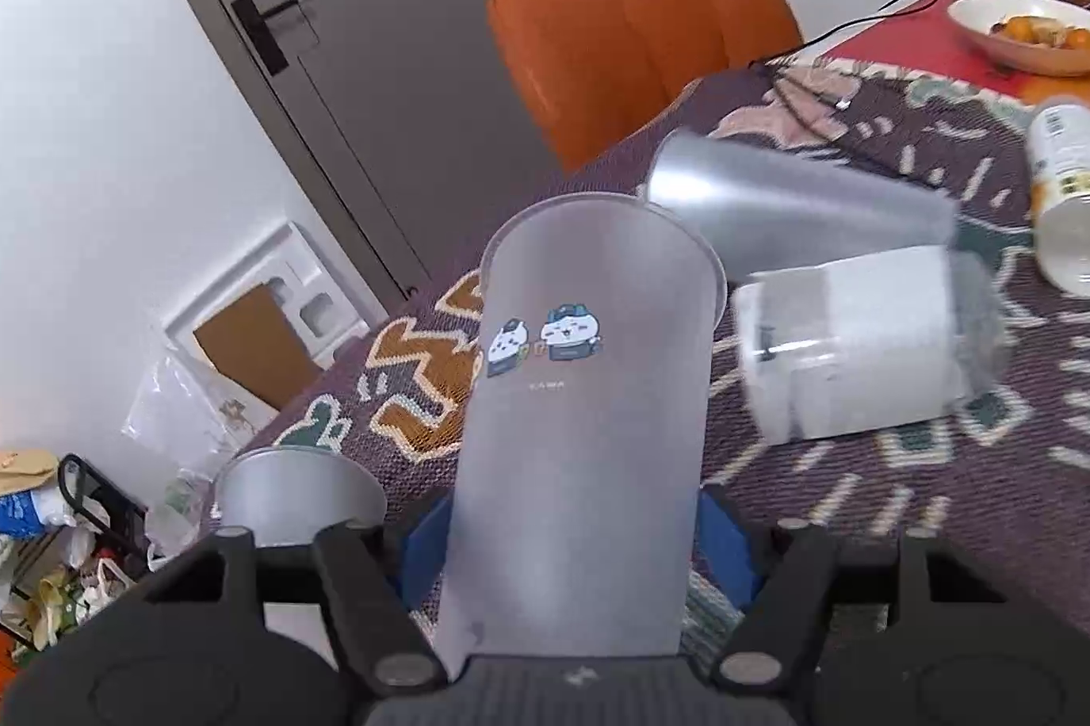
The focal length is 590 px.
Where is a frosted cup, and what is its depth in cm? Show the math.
Location: (583, 437)
Edge pixels: (465, 424), (701, 455)
Span in pixels = sqrt((701 - 465)^2 + (455 - 424)^2) = 238 px
Physical span ≈ 5.8 cm
Distance = focal length * physical span / span in pixels = 590 * 5.8 / 238 = 14.4 cm
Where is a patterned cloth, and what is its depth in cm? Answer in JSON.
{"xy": [1042, 476], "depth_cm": 18.1}
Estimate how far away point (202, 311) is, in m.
1.321
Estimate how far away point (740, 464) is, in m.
0.241
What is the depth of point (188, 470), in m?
1.256
